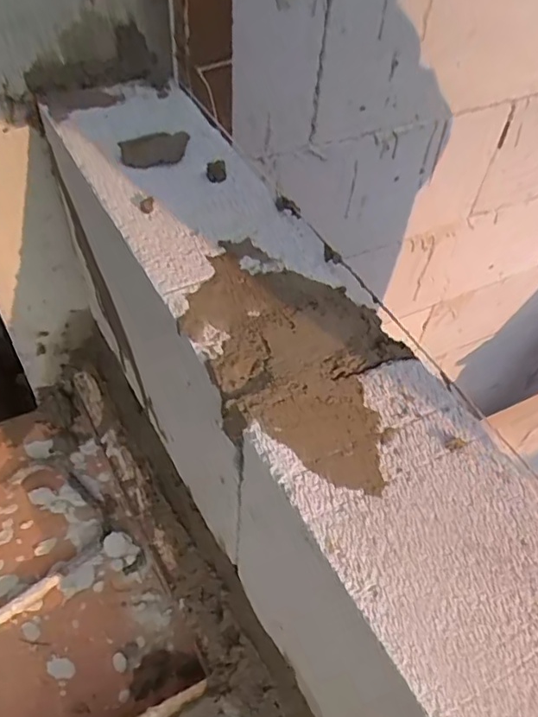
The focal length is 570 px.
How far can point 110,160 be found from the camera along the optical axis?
375mm

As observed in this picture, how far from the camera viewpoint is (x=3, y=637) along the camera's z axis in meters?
0.453

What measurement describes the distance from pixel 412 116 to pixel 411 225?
0.196 meters

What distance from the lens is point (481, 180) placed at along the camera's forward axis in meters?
1.021

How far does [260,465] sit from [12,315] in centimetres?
36.3

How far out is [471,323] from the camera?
1370mm

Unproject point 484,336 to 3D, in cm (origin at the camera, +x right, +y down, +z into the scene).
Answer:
(54.2, -4.7, 146.0)

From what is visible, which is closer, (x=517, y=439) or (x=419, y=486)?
(x=419, y=486)

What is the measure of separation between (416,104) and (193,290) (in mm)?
655

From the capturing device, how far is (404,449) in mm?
250

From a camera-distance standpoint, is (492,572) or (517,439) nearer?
(492,572)

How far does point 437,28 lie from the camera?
778mm

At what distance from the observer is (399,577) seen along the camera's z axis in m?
0.211

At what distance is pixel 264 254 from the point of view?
1.087 feet

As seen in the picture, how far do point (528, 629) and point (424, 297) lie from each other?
40.69 inches

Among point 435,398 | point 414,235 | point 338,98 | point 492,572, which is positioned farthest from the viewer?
point 414,235

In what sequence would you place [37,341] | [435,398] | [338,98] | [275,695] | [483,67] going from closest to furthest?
[435,398], [275,695], [37,341], [338,98], [483,67]

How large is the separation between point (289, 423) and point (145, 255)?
0.133 m

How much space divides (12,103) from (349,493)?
1.179 feet

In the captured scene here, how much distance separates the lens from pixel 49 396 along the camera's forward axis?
61.6cm

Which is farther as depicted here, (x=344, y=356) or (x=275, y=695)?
(x=275, y=695)

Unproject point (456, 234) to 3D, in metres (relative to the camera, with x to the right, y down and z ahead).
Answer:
(0.342, -0.218, 1.089)

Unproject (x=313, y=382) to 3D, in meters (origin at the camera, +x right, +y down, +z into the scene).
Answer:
(0.021, 0.012, 0.271)
